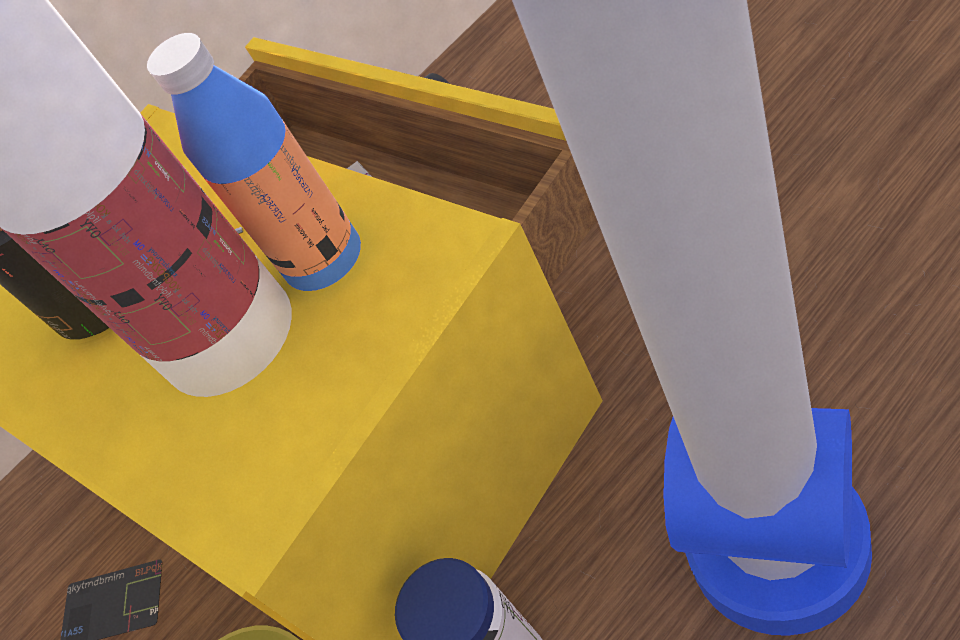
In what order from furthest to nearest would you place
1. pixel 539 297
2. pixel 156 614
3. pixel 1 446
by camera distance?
pixel 1 446 → pixel 156 614 → pixel 539 297

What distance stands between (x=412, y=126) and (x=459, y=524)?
295 millimetres

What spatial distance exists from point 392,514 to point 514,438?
0.116 metres

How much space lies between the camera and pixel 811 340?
0.730 metres

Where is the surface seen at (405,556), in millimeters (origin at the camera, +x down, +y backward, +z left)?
(142, -612, 45)

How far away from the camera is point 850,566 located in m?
0.598

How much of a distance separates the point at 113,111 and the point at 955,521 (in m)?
0.535

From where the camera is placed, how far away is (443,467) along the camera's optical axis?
2.015 ft

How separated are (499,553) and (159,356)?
27.5cm

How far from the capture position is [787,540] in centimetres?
53.7

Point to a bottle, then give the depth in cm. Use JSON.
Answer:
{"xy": [255, 166], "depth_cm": 54.1}

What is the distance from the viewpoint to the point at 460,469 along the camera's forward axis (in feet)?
2.068

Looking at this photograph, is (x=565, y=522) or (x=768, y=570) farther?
(x=565, y=522)

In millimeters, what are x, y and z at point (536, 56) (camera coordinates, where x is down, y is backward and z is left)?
(-79, -305, -17)

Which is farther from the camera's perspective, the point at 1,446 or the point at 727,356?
the point at 1,446

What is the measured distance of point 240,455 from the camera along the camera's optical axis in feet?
1.863

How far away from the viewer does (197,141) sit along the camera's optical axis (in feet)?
1.734

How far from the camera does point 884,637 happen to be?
1.980 ft
